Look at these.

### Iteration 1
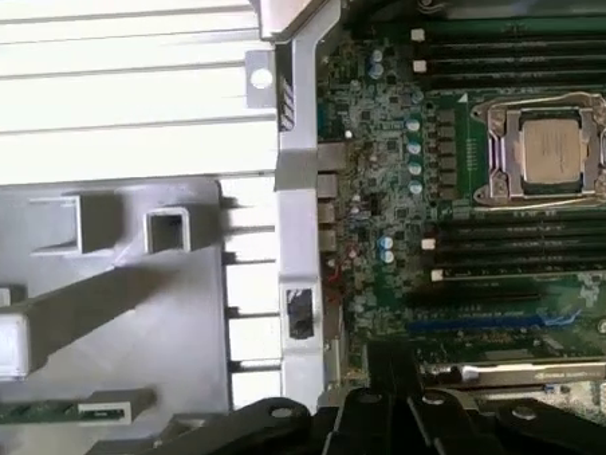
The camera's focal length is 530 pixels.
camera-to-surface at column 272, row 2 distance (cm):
20.8
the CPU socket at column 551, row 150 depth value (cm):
33.5

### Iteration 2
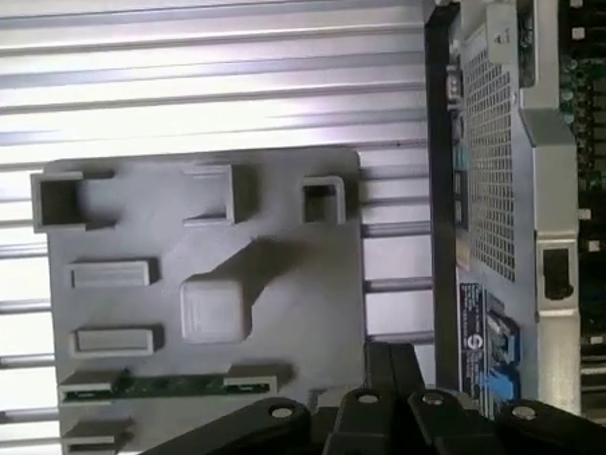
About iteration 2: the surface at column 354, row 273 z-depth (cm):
37.0
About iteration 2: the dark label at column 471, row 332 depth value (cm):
35.4
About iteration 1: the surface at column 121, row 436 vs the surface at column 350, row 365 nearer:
surface at column 350, row 365
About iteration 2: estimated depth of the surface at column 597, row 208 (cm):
33.2
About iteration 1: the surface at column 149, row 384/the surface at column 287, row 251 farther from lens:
surface at column 149, row 384
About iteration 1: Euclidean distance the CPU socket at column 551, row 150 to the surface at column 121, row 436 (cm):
35.9
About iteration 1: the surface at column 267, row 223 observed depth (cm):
38.2
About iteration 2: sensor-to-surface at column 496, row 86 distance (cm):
23.5
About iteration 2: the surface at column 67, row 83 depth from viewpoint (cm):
38.0
